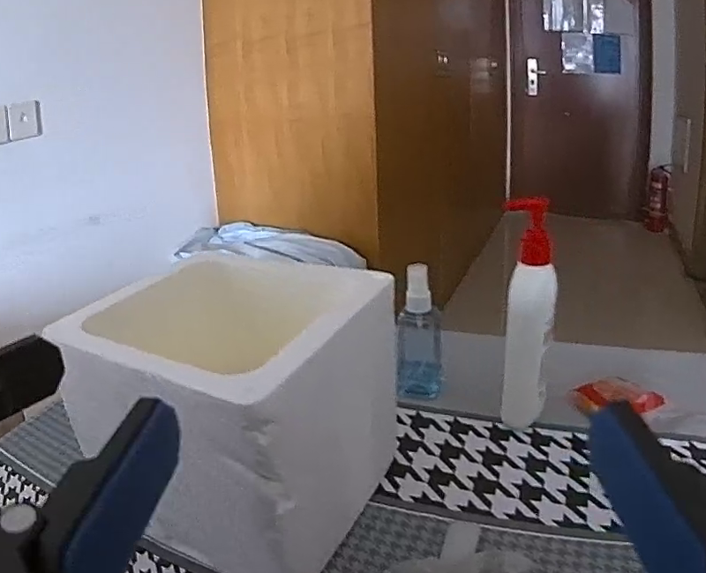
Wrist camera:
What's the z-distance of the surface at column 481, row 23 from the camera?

2.55 m.

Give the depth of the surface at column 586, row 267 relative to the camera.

2.66 m.

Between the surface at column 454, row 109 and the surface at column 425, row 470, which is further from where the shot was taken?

The surface at column 454, row 109.

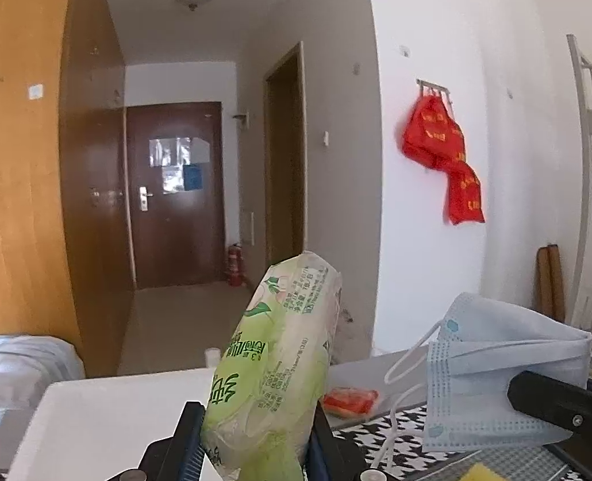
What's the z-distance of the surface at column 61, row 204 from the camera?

1.07 m.

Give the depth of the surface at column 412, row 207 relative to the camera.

1.46 m.

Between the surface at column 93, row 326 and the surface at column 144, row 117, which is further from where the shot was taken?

The surface at column 144, row 117.

